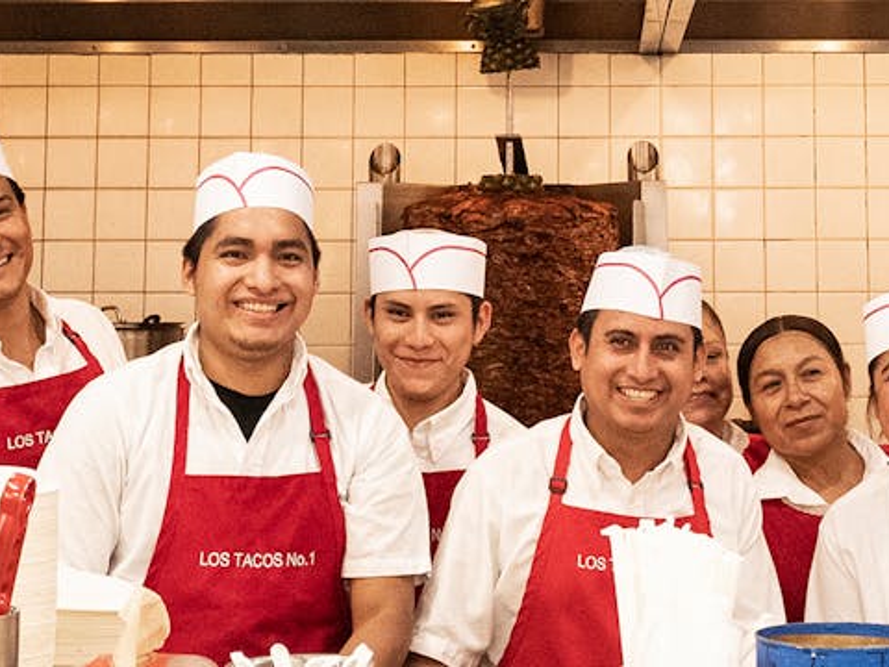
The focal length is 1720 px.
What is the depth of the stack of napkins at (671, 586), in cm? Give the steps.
Edges: (618, 626), (756, 626)
Real span ≈ 14.1 cm
Apparent span = 756 - 618 = 138 px
Depth = focal length × real span / apparent span = 1720 × 14.1 / 138 = 175.7 cm
